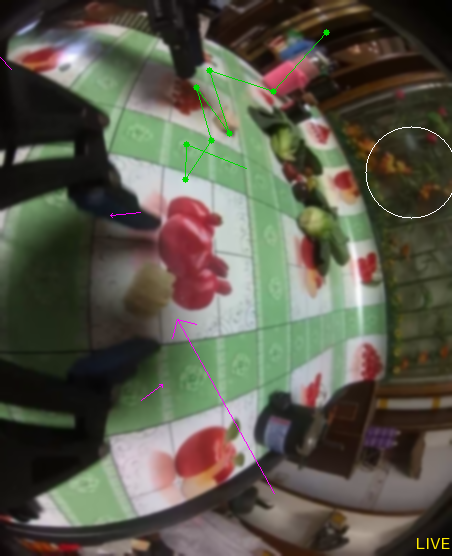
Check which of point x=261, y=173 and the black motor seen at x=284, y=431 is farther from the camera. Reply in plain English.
Comparing how far point x=261, y=173 and the black motor seen at x=284, y=431 are from the camera, the farther is point x=261, y=173.
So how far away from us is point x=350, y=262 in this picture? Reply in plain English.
As far as I can tell, point x=350, y=262 is 0.373 m from the camera.
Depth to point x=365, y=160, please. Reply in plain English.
In this image, the depth of point x=365, y=160 is roughly 0.856 m.
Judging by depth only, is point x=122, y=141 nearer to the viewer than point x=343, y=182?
yes
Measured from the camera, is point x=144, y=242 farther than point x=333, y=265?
no
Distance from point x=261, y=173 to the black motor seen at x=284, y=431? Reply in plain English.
Taking depth into account, the black motor seen at x=284, y=431 and point x=261, y=173 are 0.289 m apart.
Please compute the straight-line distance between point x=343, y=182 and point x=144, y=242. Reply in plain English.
Point x=343, y=182 and point x=144, y=242 are 0.478 m apart.
